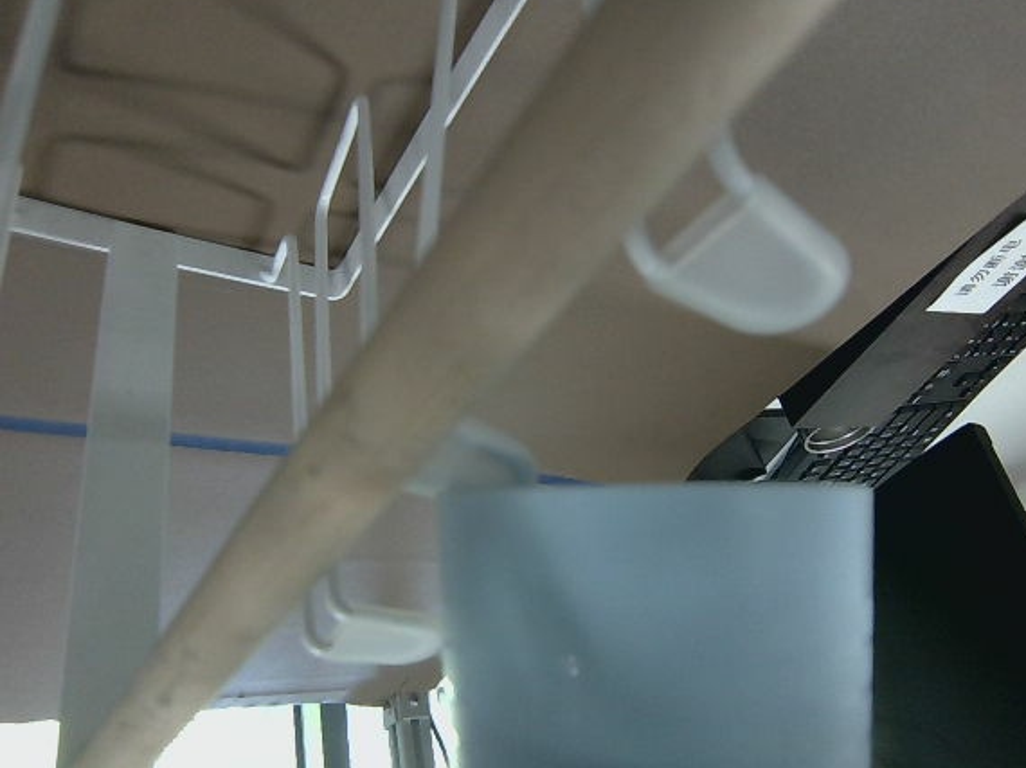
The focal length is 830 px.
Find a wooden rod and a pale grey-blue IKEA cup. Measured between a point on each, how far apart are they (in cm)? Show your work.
Wooden rod: pixel (693, 27), depth ≈ 6.0 cm
Pale grey-blue IKEA cup: pixel (657, 644), depth ≈ 9.6 cm
Gap in the image plane ≈ 5.6 cm
Depth gap = 9.6 − 6.0 = 3.6 cm
Straight-line distance = √(gap in the image plane² + depth gap²) = √(5.6² + 3.6²) = 6.7 cm
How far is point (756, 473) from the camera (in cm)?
68.8
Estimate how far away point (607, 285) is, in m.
0.353
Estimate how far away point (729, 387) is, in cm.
44.9
